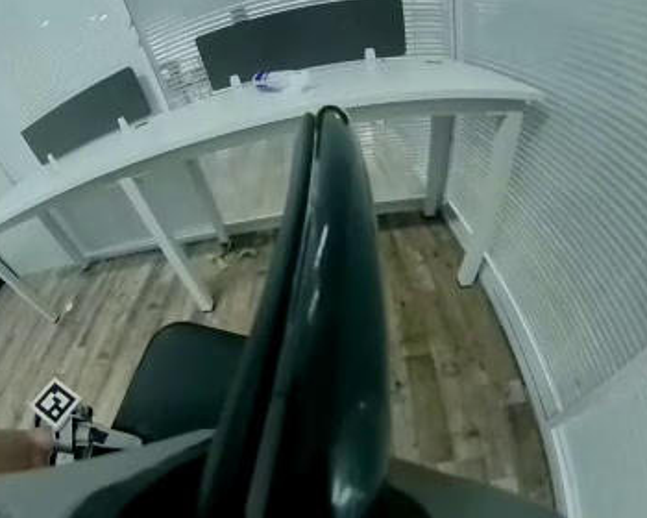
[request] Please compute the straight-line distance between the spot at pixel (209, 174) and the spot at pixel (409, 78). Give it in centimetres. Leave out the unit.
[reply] 101.4
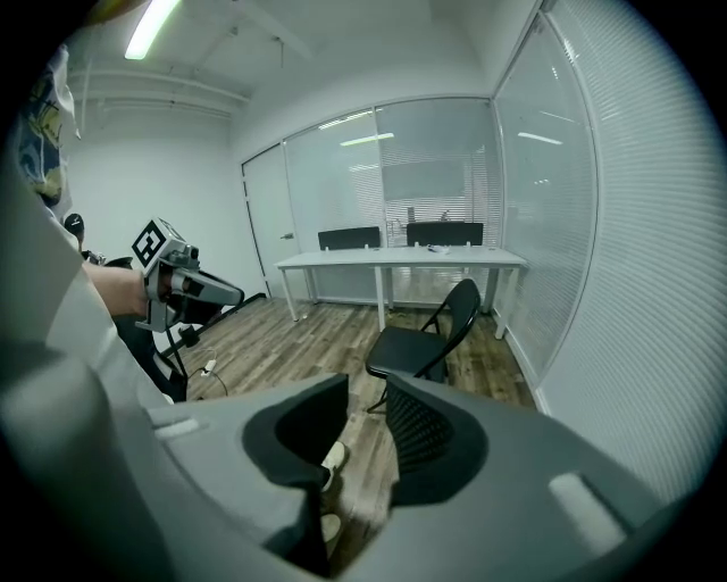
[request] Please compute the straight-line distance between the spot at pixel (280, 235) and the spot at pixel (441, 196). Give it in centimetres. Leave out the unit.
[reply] 217.3
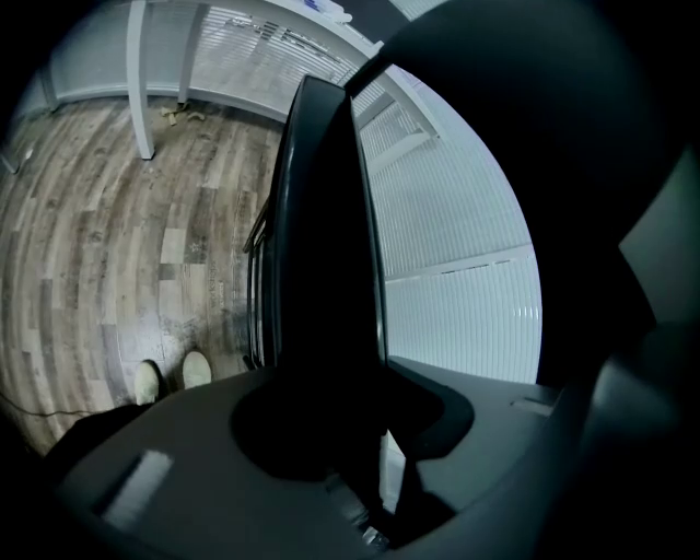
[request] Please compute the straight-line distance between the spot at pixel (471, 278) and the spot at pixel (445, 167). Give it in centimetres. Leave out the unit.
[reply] 51.0
